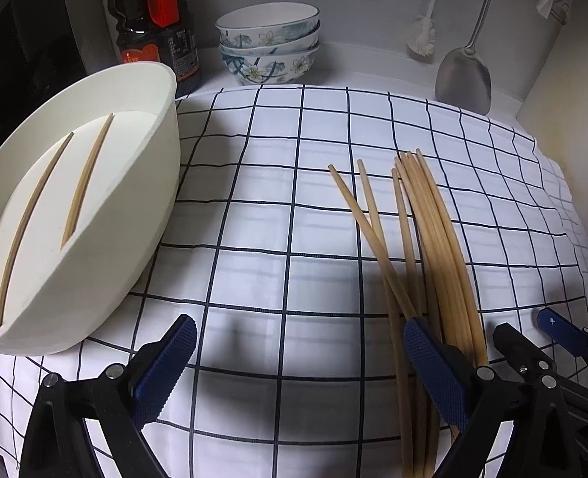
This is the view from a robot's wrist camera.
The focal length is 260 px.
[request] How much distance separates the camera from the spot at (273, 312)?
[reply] 15 cm
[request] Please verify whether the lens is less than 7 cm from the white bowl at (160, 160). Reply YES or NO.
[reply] NO
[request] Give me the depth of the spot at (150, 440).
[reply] 10 cm
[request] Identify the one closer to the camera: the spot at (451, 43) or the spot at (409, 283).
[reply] the spot at (409, 283)
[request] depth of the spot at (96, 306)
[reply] 11 cm
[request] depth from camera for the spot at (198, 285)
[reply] 16 cm
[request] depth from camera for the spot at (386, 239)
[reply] 18 cm
